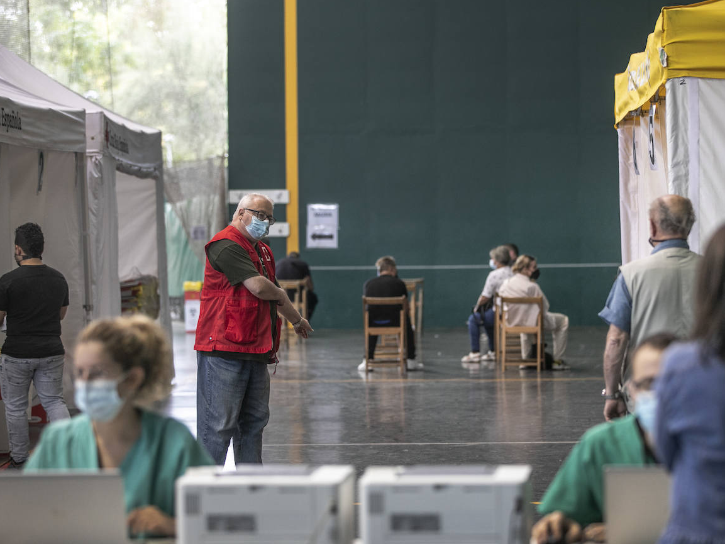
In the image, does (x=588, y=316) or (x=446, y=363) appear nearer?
(x=446, y=363)

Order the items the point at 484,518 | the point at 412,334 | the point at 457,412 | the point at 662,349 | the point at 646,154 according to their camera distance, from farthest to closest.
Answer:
the point at 412,334 → the point at 457,412 → the point at 646,154 → the point at 662,349 → the point at 484,518

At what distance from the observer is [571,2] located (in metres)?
31.7

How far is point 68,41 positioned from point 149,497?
940 inches

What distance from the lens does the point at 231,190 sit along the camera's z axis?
32.4 m

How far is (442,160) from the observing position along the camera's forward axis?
32079mm

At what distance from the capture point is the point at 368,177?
1267 inches

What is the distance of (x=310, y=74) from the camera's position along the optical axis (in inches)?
1269

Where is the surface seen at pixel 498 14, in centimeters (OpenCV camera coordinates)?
(238, -451, 3182)

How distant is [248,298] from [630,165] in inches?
161

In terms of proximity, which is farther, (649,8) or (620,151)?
(649,8)

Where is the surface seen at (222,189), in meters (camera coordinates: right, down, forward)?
(-2.48, -1.47, 32.42)

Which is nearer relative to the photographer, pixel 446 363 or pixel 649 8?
pixel 446 363

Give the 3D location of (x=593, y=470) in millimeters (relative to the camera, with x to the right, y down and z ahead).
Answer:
(593, 508, 4655)

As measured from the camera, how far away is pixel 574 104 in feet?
104

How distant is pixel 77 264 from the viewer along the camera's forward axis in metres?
14.9

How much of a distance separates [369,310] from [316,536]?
17040 mm

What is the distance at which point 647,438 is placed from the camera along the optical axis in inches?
183

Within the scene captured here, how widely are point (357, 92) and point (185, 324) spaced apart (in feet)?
16.8

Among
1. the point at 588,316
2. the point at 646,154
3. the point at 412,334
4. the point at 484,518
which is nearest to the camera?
the point at 484,518

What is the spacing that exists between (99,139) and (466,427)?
3646 mm

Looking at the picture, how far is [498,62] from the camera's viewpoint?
105 feet

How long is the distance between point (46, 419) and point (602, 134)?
19353 millimetres
